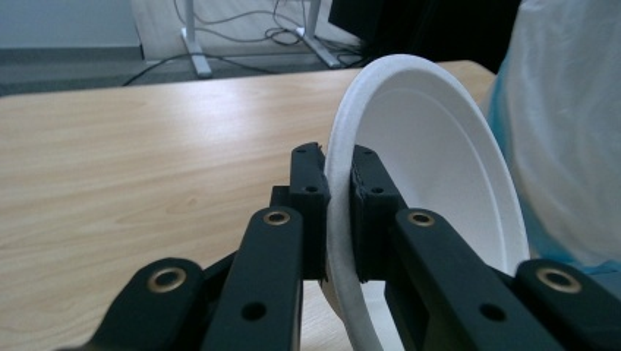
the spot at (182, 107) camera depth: 38.3 centimetres.
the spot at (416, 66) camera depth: 15.4 centimetres.
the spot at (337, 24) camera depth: 207.0 centimetres.
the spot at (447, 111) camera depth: 18.2 centimetres.
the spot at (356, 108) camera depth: 10.6 centimetres.
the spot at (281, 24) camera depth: 220.5 centimetres.
